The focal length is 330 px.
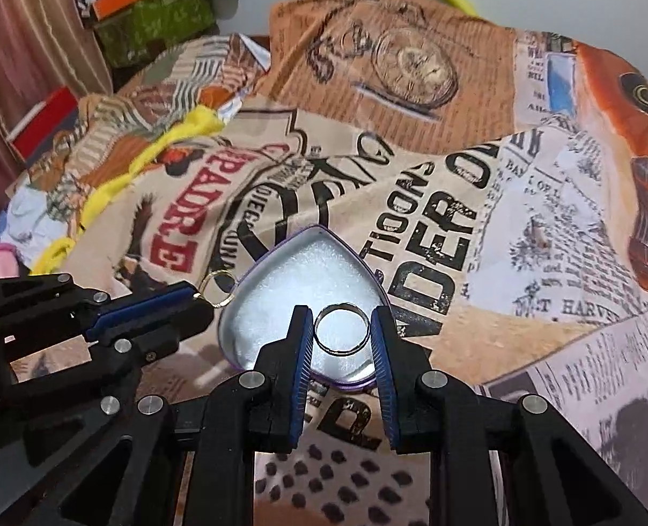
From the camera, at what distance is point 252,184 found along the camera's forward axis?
25.6 centimetres

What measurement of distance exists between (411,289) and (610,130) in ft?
1.324

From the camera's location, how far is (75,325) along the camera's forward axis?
127 millimetres

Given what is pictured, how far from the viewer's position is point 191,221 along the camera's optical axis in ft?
0.776

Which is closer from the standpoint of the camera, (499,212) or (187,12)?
(499,212)

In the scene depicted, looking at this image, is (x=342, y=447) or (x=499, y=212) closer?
(x=342, y=447)

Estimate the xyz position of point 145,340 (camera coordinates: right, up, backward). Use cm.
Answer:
(-7.4, -3.3, -12.1)

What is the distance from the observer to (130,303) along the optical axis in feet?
0.430

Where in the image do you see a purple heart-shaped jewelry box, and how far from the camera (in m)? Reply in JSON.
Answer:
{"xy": [266, 289], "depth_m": 0.204}

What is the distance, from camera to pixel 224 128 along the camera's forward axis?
40.7cm

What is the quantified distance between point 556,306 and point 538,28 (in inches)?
47.19

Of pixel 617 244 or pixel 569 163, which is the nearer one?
pixel 617 244

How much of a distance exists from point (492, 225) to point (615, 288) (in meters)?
0.109

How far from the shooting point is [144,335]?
0.403 ft

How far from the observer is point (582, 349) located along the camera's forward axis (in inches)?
5.52

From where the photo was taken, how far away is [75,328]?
128mm

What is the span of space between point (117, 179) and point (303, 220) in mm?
278

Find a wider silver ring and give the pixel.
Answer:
[341, 331]

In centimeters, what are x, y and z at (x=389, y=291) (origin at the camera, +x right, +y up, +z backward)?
(4.2, -1.9, -21.1)
